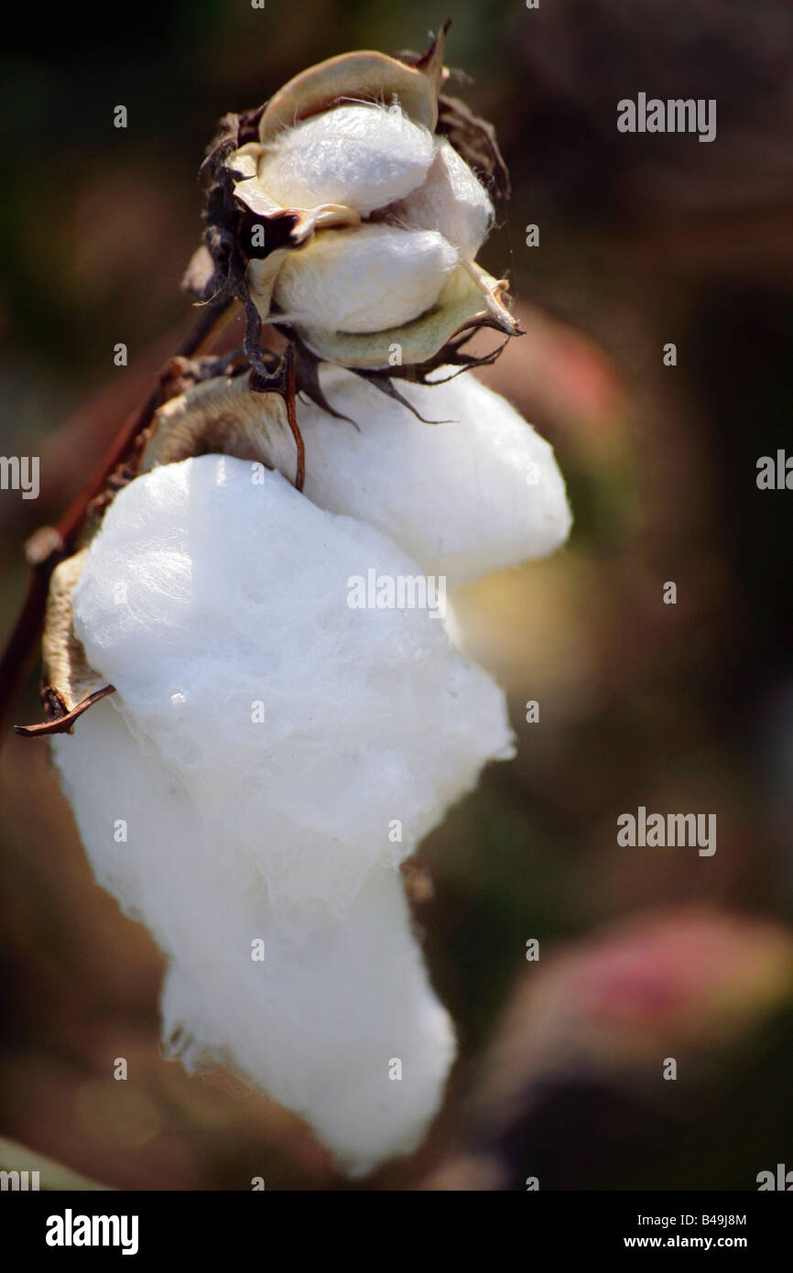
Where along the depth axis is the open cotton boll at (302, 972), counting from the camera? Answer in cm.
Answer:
15 centimeters
